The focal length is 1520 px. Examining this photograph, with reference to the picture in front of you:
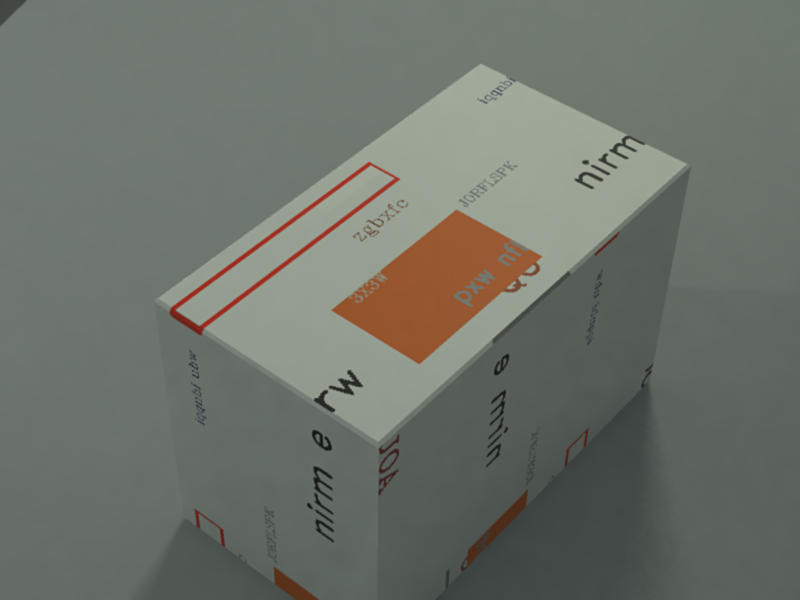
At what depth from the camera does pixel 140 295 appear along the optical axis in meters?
0.467

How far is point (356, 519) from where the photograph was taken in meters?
0.342

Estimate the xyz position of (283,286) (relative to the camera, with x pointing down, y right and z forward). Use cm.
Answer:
(-0.3, -2.7, 35.2)

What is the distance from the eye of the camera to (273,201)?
499 mm

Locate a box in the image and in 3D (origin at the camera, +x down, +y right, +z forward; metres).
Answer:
(419, 341), at (0.009, 0.004, 0.340)

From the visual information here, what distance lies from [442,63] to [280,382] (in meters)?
0.251

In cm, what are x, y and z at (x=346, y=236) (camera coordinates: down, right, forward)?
(-1.5, -1.3, 36.5)

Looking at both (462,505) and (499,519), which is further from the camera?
(499,519)

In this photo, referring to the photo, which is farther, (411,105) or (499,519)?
(411,105)

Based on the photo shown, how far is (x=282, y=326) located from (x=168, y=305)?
27 mm

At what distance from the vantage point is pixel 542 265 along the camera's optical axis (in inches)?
14.12

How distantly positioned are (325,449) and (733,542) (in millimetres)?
129

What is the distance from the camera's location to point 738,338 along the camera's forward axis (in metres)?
0.457

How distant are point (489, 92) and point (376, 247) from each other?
2.71 inches

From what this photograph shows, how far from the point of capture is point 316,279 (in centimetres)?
35.4

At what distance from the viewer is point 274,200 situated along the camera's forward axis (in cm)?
49.9

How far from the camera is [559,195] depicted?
1.237ft

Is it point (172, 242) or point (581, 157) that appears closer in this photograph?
point (581, 157)
